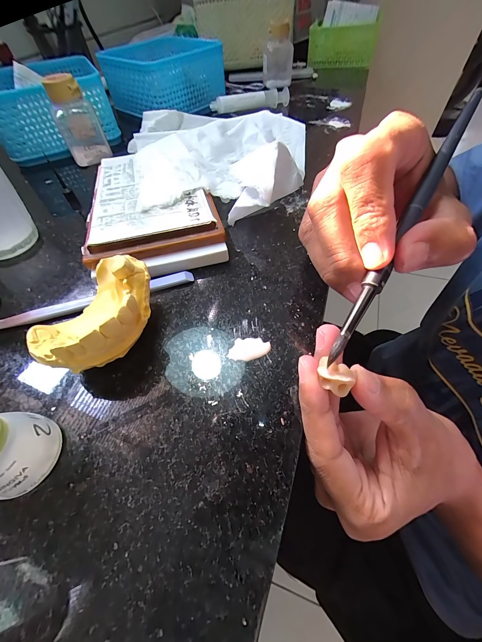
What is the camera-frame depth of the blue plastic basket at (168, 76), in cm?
36.5
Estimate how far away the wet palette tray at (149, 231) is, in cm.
21.4
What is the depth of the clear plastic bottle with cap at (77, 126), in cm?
27.6
